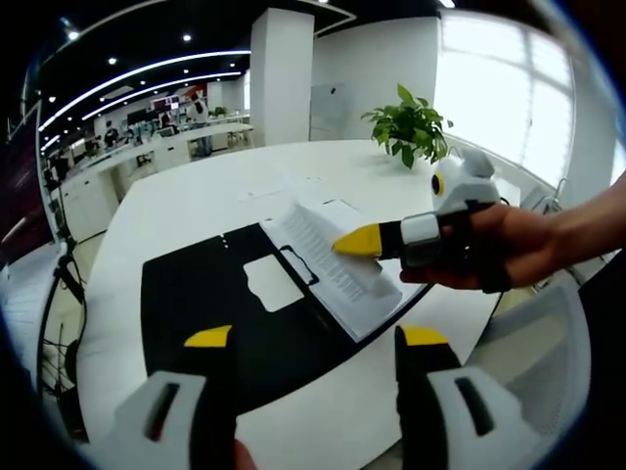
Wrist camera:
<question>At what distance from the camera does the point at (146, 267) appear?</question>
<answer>11.7 in.</answer>
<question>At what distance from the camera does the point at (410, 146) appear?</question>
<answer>28.4 in.</answer>
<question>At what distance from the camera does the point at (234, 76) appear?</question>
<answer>199.6 in.</answer>
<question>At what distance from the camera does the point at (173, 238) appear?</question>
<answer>14.8 in.</answer>
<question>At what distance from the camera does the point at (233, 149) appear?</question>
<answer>164.6 in.</answer>
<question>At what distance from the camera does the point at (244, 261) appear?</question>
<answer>13.1 in.</answer>
